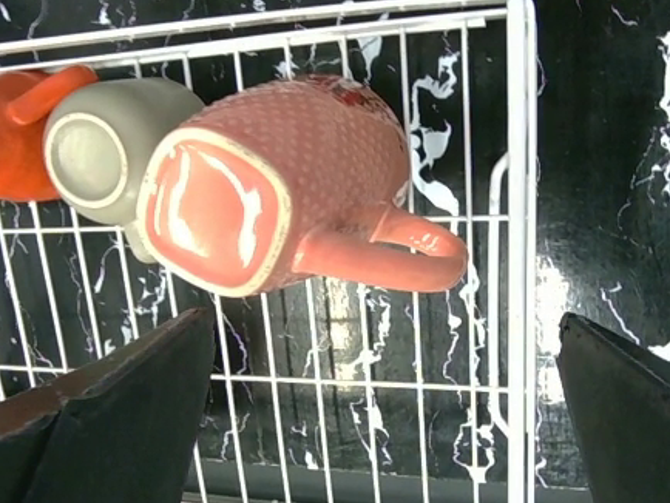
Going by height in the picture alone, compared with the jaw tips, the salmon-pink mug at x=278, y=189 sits higher.
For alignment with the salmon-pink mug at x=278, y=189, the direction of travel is left.
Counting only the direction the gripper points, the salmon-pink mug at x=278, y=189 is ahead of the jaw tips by 46 millimeters.
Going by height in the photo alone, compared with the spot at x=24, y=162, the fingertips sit lower.
